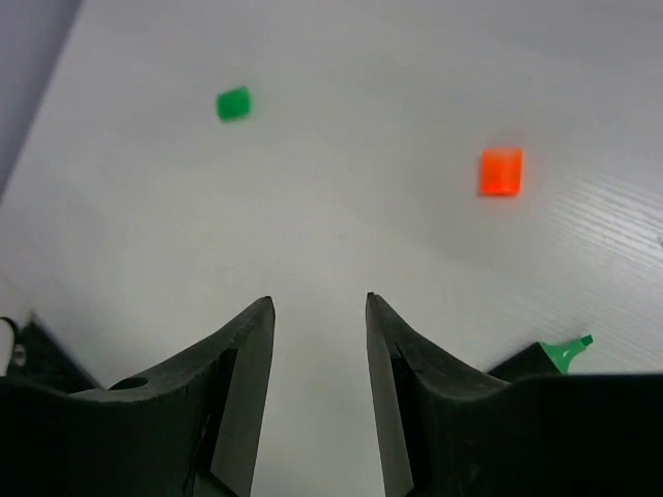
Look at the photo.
Q1. Point x=478, y=289 or point x=167, y=56, which one's closer?
A1. point x=478, y=289

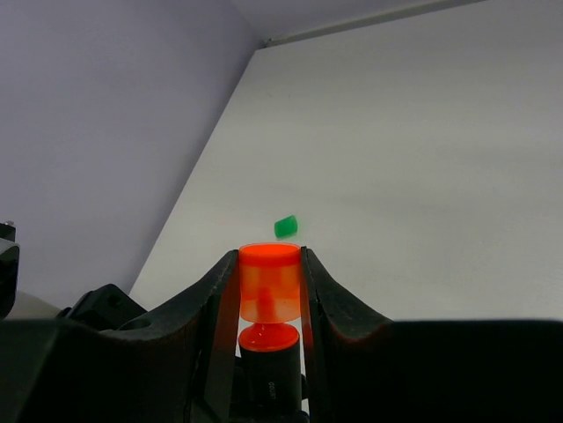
Q2. Point x=373, y=111 or point x=156, y=40, which one's closer?
A2. point x=373, y=111

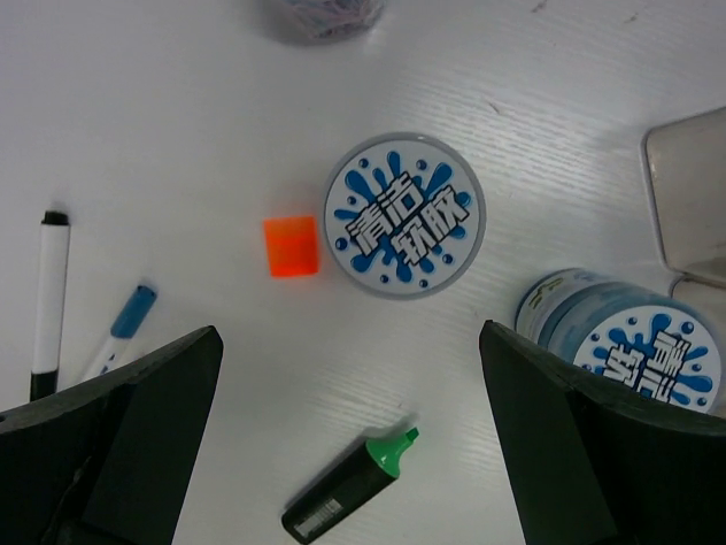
Q3. Point x=585, y=104 or point x=372, y=291, which one's closer?
A3. point x=372, y=291

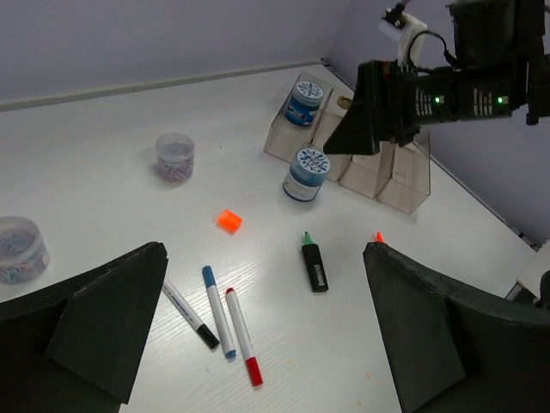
Q4. Point x=414, y=350 or point x=271, y=369, which one's closer?
A4. point x=414, y=350

